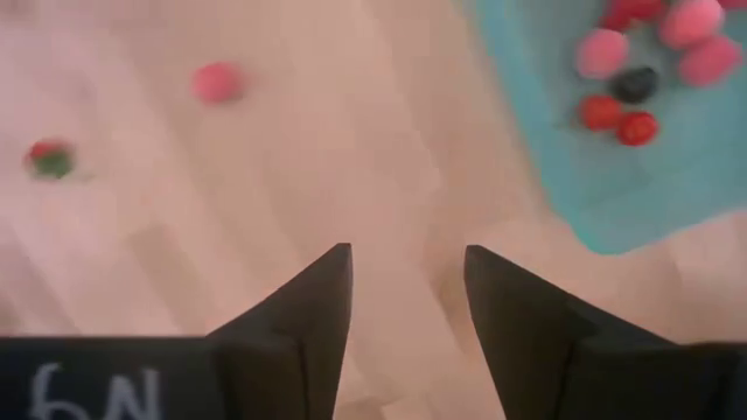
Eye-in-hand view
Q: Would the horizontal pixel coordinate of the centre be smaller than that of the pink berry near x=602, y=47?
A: yes
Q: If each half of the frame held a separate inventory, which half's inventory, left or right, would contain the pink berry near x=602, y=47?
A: right
